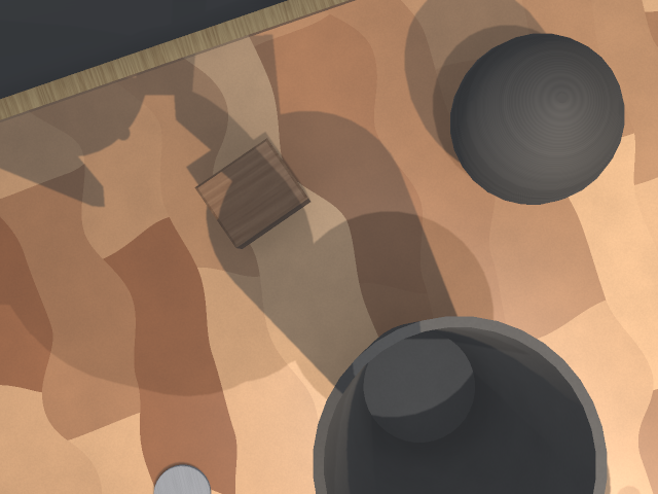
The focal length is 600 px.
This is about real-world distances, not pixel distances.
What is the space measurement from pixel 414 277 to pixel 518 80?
0.099 meters

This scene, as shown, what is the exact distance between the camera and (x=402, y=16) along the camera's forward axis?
0.277m

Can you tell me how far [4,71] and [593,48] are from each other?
914 millimetres

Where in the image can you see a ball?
[537,118]

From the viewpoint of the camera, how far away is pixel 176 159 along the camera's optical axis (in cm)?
28.0

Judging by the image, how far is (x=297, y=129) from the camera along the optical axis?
27.8 cm

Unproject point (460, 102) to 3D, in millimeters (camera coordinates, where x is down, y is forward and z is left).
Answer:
(-56, 231, -51)

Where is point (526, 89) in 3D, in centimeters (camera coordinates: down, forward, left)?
(-5.5, 20.9, -6.9)

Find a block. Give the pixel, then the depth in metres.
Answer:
(252, 195), 0.261 metres

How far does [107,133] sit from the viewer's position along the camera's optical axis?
28.2 centimetres

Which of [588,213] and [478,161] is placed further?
[588,213]

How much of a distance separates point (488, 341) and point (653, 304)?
0.117 metres

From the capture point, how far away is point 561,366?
16.1cm

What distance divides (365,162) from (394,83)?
1.51 inches

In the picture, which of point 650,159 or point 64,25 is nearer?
point 650,159

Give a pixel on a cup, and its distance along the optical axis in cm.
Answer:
[459, 417], 26.6 cm

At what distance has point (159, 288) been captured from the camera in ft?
0.914

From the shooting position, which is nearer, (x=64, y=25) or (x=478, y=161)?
(x=478, y=161)

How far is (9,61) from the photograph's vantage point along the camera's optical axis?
907 millimetres

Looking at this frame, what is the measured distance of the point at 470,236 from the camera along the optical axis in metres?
0.273
